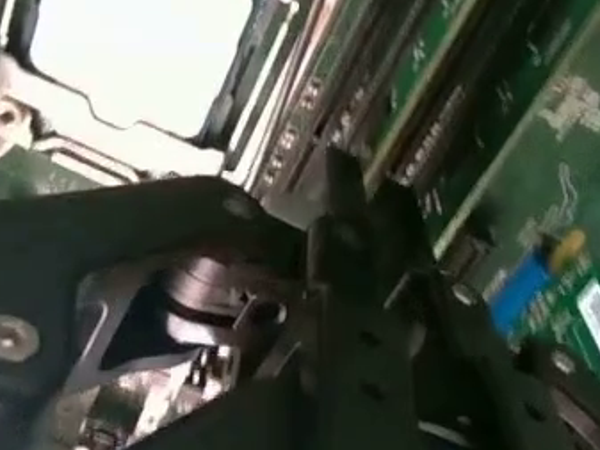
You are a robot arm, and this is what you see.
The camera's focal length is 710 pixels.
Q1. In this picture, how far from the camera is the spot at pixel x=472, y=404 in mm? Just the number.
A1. 98

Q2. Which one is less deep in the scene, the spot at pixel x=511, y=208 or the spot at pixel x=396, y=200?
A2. spot at pixel x=396, y=200

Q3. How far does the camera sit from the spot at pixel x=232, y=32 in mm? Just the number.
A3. 158

